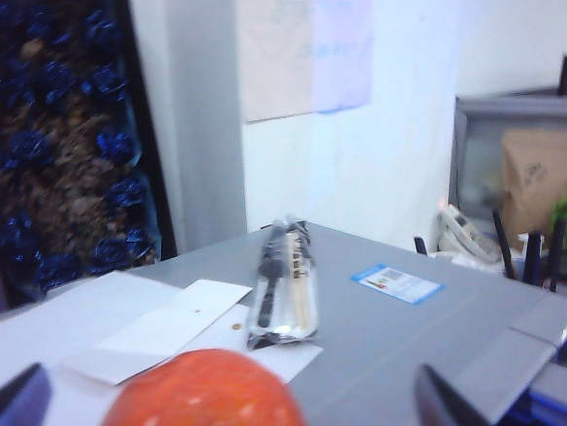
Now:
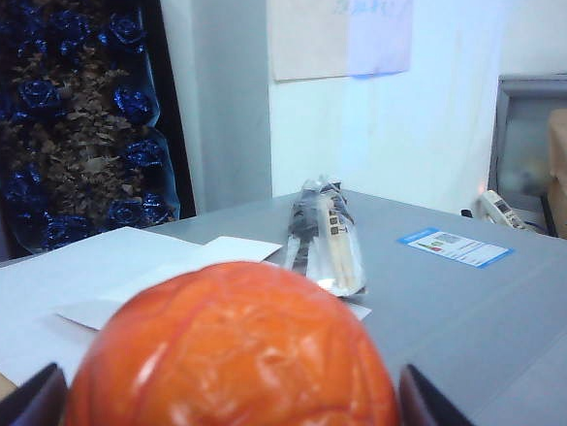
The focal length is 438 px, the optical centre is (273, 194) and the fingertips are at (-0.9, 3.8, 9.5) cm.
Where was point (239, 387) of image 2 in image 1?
out of view
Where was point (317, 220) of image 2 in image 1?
[282, 264]
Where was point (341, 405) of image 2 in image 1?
out of view
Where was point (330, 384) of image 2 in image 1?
out of view
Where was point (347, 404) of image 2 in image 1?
out of view
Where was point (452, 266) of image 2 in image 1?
[391, 303]
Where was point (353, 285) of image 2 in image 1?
[308, 329]
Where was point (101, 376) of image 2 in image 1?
out of view
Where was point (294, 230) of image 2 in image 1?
[263, 272]
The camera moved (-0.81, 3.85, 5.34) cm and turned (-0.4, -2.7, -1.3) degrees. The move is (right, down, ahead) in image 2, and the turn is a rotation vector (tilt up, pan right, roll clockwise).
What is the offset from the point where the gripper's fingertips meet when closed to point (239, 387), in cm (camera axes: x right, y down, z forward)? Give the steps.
Same point in image 1: out of view, so can't triangulate
Depth ≈ 7.0 cm
Right of the camera = (x − centre x) × depth ÷ focal length = (239 − 273) × 7.0 ÷ 438 = -0.5 cm
Down from the camera = (y − centre y) × depth ÷ focal length = (387 − 194) × 7.0 ÷ 438 = 3.1 cm
Offset = (right, down, depth) − fingertips = (-0.5, 3.1, 7.0) − (-0.9, 3.8, 9.5) = (0.4, -0.7, -2.5) cm
Would the fingertips close on that exact spot? no
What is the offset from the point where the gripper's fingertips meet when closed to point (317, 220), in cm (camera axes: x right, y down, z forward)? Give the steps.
Same point in image 1: (282, 264)
Lens distortion: small
Corrected for the turn = (282, 264) rotated by (0.4, 2.7, 1.3) degrees = (301, 261)
Parallax in y = 261 − 220 = 41 px
Pixels from centre = 261 − 194 = 67 px
Depth = (focal length × move down − pixels from centre × move ahead) ÷ parallax = (438 × 3.85 − 67 × 5.34) ÷ 41 = (1686.3 − 357.78) ÷ 41 = 1328.52 ÷ 41 = 32.4 cm
Right of the camera = (x − centre x) × depth ÷ focal length = (317 − 273) × 32.4 ÷ 438 = 3.3 cm
Down from the camera = (y − centre y) × depth ÷ focal length = (220 − 194) × 32.4 ÷ 438 = 1.9 cm
Offset = (right, down, depth) − fingertips = (3.3, 1.9, 32.4) − (-0.9, 3.8, 9.5) = (4.2, -1.9, 22.9) cm
Would the fingertips close on that exact spot? no
